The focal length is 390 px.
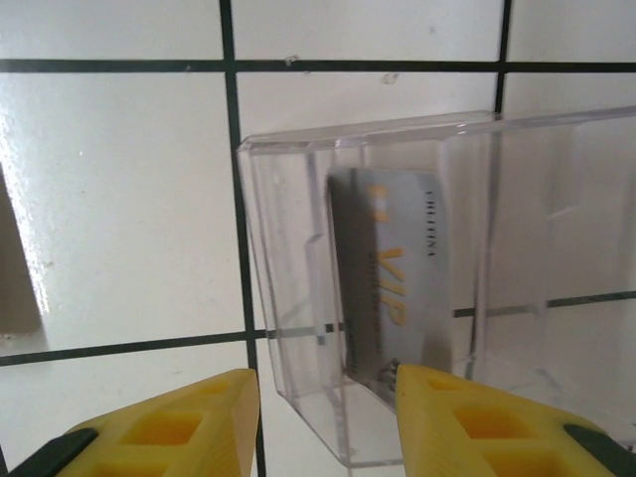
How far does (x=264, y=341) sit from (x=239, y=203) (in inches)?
2.24

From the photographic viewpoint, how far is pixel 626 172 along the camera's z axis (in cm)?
16.8

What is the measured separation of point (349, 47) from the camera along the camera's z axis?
135 millimetres

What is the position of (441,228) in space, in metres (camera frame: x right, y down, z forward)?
(0.030, -0.004, 0.096)

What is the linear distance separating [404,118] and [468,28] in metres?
0.039

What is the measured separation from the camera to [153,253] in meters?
0.142

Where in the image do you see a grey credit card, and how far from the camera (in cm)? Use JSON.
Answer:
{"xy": [388, 288], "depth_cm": 11.1}

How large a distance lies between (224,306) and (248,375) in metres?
0.071

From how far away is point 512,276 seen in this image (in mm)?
171

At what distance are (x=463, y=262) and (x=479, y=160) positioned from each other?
42 millimetres

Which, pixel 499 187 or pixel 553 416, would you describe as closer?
pixel 553 416

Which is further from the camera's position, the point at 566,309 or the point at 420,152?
the point at 566,309

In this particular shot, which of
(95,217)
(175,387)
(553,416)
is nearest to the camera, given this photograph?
(553,416)

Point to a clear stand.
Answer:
(288, 248)

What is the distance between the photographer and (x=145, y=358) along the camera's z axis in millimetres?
152

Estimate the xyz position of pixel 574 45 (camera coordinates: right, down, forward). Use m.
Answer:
(0.099, -0.076, 0.149)

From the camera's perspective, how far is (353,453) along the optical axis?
178 mm

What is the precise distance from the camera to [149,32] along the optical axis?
0.124 metres

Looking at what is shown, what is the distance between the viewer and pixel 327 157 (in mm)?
140
